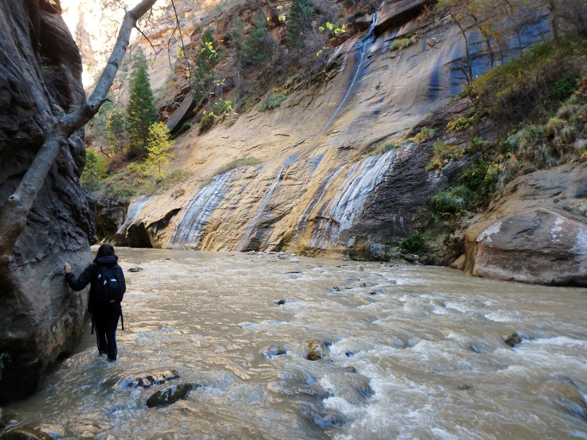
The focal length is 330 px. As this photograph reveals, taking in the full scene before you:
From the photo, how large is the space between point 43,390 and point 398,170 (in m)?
11.5

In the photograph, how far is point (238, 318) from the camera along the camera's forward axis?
455cm

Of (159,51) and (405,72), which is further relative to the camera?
(405,72)

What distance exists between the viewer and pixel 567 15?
11.0 meters

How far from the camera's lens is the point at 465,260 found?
859 centimetres

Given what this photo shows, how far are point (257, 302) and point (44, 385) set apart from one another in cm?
313

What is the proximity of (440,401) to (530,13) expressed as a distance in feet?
60.2

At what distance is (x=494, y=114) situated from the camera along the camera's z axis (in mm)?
11117

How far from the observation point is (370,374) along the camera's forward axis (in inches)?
113

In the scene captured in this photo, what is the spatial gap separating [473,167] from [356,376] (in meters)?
9.84

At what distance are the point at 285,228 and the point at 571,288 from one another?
31.3 feet

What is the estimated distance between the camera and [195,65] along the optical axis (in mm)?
27703

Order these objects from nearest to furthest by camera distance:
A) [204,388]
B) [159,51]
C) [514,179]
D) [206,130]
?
1. [204,388]
2. [159,51]
3. [514,179]
4. [206,130]

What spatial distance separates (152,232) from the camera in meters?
18.0

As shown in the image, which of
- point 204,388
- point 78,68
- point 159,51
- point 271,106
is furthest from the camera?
point 271,106

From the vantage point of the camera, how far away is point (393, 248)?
10688 mm

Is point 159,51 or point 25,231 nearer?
point 25,231

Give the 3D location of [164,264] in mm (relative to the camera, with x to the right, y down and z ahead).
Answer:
(-4047, 1404, 10234)

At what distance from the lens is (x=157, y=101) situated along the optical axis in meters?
37.6

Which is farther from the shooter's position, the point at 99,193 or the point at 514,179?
the point at 99,193

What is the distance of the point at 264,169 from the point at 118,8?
1259 centimetres

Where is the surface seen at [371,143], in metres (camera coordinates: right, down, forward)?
(3.51, -3.44, 14.60)

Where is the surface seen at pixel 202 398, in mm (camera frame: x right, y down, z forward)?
(-704, 1390, 2527)
